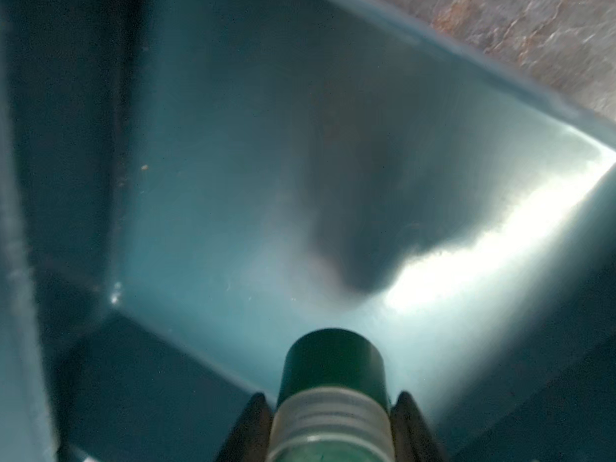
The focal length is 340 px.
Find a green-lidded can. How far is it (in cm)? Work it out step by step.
Position in the image: (331, 461)
Edge pixels: (276, 413), (391, 434)
Span in the image = sqrt((391 - 276)^2 + (434 - 413)^2) = 117 px
Actual span ≈ 2.6 cm
Depth = focal length * actual span / span in the image = 340 * 2.6 / 117 = 7.6 cm
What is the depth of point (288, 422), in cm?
7.4
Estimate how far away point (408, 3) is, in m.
0.153
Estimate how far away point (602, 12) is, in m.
0.131
